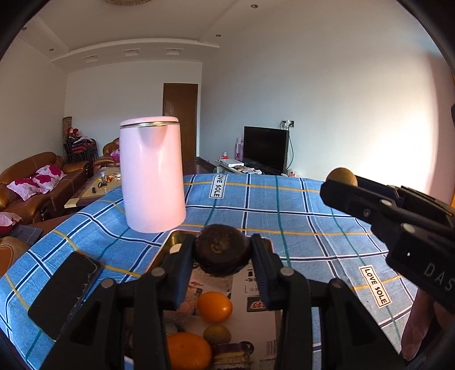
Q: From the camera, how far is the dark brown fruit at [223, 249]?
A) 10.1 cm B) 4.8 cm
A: A
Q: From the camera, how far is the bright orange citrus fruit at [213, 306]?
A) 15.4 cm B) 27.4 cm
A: A
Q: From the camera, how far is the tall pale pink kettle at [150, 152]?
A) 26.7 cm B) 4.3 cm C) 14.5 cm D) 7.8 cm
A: A
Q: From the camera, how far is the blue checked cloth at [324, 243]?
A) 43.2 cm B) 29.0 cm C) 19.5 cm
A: B
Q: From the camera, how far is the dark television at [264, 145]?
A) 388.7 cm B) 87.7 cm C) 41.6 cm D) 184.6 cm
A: D
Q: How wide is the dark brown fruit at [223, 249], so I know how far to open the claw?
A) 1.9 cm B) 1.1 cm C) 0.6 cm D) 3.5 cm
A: D
